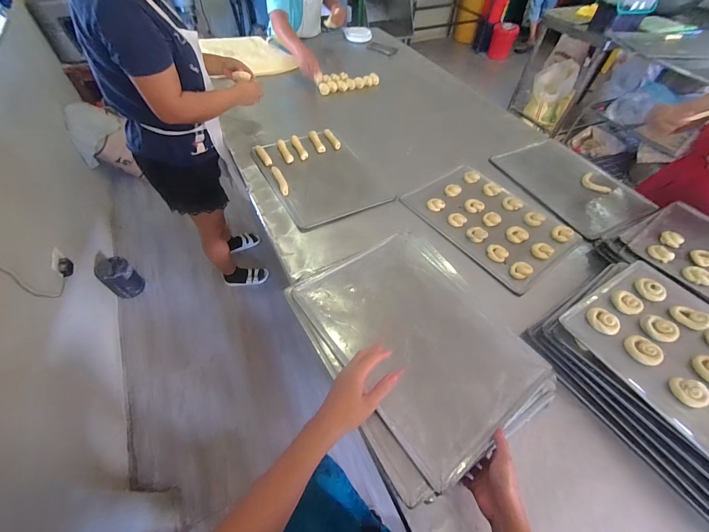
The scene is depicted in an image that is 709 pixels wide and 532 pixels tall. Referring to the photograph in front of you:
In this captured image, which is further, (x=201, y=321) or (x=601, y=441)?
(x=201, y=321)

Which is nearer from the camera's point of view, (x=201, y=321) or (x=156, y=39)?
(x=156, y=39)

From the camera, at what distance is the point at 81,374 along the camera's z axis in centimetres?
115.8

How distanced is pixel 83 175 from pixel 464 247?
1994 mm

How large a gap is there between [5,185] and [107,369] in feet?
2.586

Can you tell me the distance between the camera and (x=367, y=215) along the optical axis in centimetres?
93.4

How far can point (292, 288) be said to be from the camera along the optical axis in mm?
683

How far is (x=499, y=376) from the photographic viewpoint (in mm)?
599

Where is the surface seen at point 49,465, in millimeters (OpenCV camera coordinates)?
(-883, 577, 889)

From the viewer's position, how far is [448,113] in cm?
139.1

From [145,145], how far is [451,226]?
105.2cm

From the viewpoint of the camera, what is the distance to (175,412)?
1.328 meters

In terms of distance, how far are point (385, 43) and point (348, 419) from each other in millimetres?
2078

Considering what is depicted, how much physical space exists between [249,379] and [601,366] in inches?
51.55

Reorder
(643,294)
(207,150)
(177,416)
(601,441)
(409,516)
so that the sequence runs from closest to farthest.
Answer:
1. (409,516)
2. (601,441)
3. (643,294)
4. (207,150)
5. (177,416)

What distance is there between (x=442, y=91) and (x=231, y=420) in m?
1.751

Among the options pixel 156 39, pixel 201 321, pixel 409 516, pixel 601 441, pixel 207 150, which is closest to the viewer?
pixel 409 516

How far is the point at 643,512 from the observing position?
0.537m

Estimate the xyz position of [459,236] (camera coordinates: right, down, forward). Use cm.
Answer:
(31.0, -8.7, 90.8)

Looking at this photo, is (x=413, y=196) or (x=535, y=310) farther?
(x=413, y=196)

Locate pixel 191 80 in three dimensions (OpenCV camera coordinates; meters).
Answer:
(-0.509, -0.578, 0.957)

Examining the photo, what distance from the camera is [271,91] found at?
1625mm

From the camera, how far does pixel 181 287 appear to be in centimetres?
173.8
